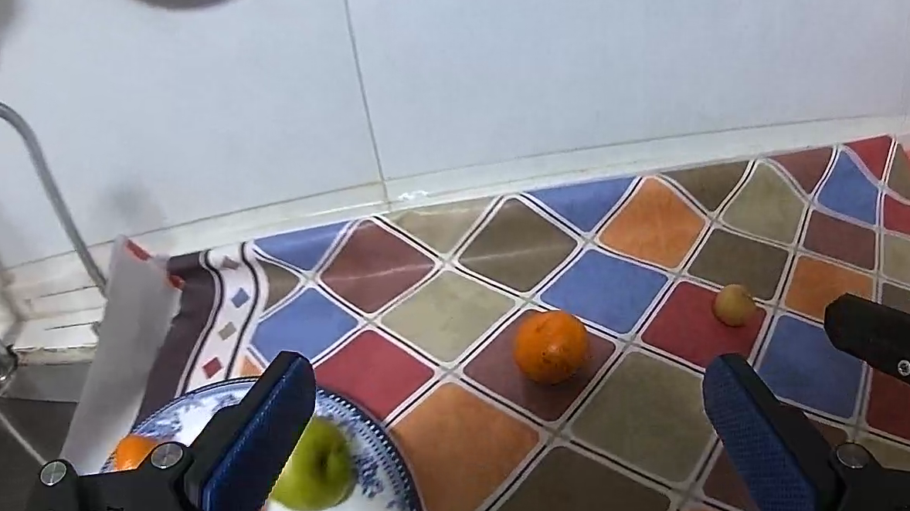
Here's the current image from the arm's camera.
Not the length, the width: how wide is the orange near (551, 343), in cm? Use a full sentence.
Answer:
To fit around the orange near (551, 343), the fingers should spread 4 cm.
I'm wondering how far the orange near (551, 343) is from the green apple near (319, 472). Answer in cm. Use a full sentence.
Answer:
A string stretched from the green apple near (319, 472) to the orange near (551, 343) would measure 14 cm.
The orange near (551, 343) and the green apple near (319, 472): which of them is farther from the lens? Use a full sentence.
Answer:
Ranking the orange near (551, 343) and the green apple near (319, 472) by depth, the farther comes out as the orange.
